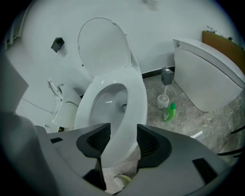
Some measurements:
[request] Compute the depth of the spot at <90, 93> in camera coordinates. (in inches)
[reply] 13.1 in
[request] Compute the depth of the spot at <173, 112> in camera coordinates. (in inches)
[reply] 10.6 in
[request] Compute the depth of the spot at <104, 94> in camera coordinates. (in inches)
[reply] 14.9 in
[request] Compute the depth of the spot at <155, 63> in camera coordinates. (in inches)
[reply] 25.1 in
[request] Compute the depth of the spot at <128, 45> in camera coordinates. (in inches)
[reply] 11.1 in
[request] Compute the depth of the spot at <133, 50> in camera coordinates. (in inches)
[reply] 21.6 in
